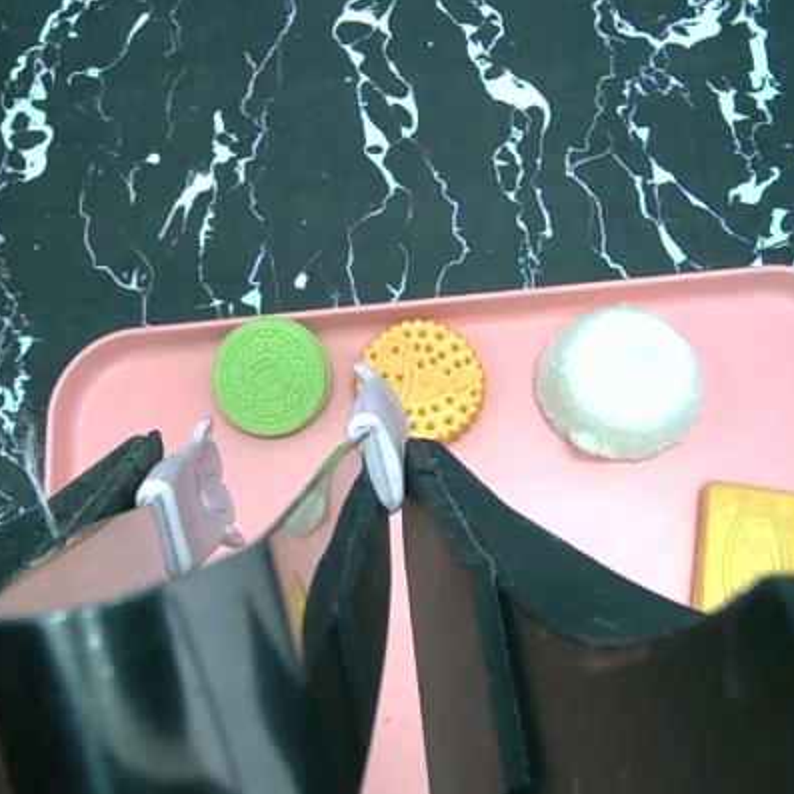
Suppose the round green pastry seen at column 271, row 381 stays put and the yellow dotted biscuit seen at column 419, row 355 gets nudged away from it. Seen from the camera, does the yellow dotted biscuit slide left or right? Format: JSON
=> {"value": "right"}
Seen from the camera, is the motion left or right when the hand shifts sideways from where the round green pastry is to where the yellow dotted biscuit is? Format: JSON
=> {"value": "right"}
